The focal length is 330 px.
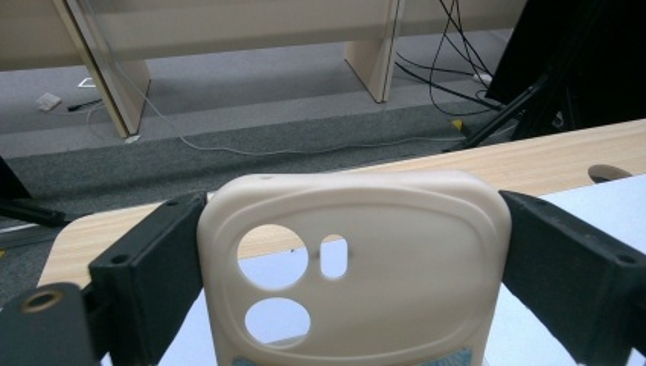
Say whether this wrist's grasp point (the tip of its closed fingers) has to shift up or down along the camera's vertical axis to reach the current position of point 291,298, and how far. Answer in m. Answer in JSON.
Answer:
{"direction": "down", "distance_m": 0.020}

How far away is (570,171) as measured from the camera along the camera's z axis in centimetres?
36.1

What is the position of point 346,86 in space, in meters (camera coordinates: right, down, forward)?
(0.129, -0.525, 1.788)

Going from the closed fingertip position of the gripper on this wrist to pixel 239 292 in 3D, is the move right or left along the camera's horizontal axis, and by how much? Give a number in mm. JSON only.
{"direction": "left", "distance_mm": 29}

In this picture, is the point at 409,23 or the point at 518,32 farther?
the point at 409,23

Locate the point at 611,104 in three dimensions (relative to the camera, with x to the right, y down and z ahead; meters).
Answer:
(0.959, -0.262, 1.088)

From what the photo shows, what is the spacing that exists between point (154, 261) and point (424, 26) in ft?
5.295

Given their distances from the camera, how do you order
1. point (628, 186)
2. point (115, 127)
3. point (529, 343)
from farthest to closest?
point (115, 127), point (628, 186), point (529, 343)

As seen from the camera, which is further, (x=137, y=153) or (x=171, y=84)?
(x=171, y=84)

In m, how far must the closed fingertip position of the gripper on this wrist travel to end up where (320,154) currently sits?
1.278

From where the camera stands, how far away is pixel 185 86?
1.788 metres

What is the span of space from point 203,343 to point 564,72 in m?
1.367

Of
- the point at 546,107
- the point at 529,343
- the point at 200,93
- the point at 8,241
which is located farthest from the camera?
the point at 200,93

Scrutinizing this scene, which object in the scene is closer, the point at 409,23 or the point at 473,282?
the point at 473,282

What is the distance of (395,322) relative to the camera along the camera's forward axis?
9.5cm

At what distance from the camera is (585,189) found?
0.317 meters

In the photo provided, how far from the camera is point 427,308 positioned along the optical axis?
94 mm

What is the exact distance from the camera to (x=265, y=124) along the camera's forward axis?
1.532 meters

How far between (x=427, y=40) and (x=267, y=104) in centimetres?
117.2

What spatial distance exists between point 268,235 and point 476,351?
0.204 metres

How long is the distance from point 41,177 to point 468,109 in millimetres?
1879

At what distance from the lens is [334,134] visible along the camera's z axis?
1.479m

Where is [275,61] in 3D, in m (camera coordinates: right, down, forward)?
(-0.290, -0.738, 2.005)

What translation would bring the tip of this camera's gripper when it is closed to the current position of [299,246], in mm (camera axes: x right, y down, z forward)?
(-28, 43, 153)

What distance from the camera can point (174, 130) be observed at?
1495 millimetres

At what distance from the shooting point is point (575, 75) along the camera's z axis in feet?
3.715

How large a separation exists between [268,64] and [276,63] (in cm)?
4.7
